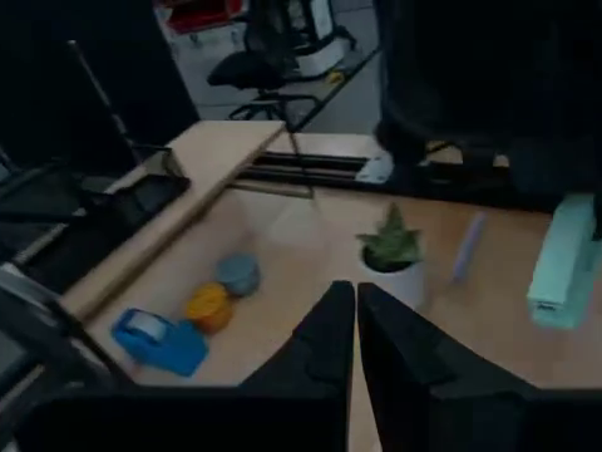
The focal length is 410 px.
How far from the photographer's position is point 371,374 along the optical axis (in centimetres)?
8.8

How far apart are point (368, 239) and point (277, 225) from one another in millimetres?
260

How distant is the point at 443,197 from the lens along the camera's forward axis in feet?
2.002

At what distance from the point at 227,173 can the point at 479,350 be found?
1.228ft

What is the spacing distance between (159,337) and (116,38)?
2.030 metres

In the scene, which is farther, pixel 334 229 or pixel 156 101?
pixel 156 101

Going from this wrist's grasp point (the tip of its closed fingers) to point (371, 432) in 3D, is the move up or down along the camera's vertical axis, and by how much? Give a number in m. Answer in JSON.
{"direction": "down", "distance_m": 0.176}

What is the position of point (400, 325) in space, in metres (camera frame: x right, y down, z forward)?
(0.019, 0.019, 0.077)

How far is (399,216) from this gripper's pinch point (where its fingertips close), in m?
0.359

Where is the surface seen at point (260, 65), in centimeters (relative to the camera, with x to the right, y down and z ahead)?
(-26.9, -106.3, 271.4)

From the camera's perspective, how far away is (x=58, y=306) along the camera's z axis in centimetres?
39.4

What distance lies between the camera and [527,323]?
1.375ft

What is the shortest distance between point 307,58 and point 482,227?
3.086 metres

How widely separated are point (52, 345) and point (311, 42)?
342.0cm

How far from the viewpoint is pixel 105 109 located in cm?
245.7

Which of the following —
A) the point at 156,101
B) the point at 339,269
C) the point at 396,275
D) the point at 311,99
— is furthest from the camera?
the point at 311,99

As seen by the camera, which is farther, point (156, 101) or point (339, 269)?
point (156, 101)

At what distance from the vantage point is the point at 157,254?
2.386 ft

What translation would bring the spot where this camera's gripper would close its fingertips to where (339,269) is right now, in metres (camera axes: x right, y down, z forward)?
(0.040, 0.040, 0.457)

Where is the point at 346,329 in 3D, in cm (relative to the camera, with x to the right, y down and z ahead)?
(0.9, 1.9, 7.6)

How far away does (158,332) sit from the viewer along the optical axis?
0.487 meters

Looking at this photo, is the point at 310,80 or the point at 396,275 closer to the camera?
the point at 396,275

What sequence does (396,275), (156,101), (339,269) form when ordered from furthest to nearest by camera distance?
(156,101), (339,269), (396,275)

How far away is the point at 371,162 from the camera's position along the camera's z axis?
71.8 cm

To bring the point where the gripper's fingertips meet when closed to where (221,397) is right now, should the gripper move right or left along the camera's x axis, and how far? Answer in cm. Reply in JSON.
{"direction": "left", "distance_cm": 2.1}

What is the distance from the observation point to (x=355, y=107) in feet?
9.380

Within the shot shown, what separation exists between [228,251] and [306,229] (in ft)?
0.439
